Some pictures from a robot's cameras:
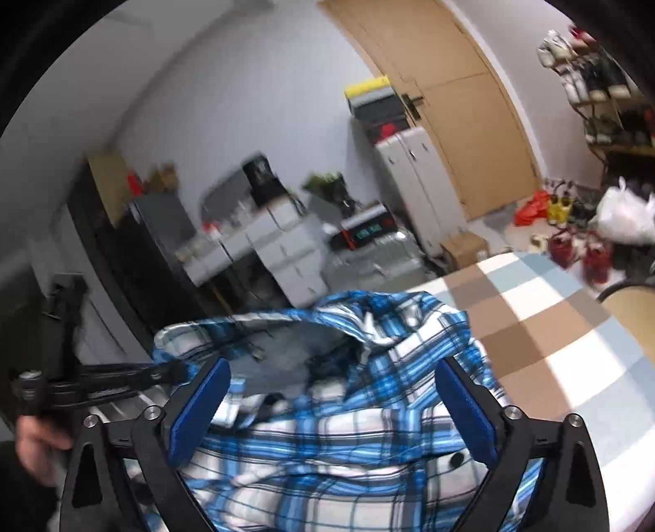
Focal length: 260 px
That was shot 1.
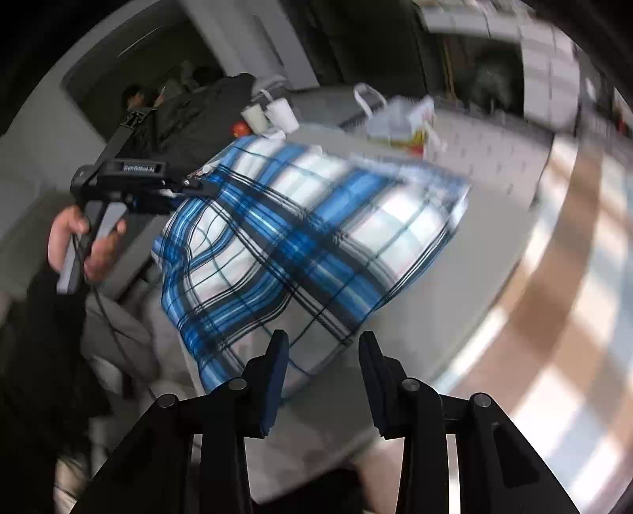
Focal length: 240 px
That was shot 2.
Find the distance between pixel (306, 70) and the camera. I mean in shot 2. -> Depth: 1.7 meters.
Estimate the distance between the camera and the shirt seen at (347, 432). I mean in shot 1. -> The camera is 0.2 meters from the shirt seen at (347, 432).
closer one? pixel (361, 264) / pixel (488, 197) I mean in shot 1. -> Going with pixel (361, 264).
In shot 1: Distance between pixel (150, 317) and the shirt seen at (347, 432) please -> Roughly 2.4 meters in a straight line.
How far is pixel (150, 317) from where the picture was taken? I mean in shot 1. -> 1.9 meters from the camera.
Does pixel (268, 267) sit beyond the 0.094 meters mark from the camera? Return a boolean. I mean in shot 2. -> True
